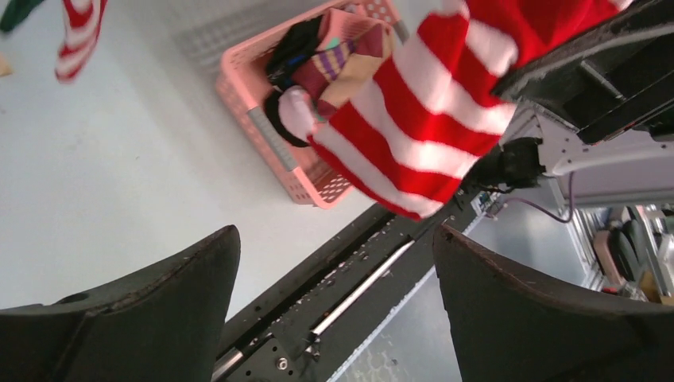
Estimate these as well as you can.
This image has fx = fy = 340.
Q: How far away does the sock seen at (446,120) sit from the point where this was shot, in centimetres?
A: 14.3 cm.
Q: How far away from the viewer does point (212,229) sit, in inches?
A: 16.3 in.
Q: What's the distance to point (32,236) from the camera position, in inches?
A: 12.7 in.
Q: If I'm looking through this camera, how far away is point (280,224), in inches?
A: 18.2 in.
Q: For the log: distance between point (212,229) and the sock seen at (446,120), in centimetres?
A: 34.4 cm.
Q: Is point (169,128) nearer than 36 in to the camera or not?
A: Yes.
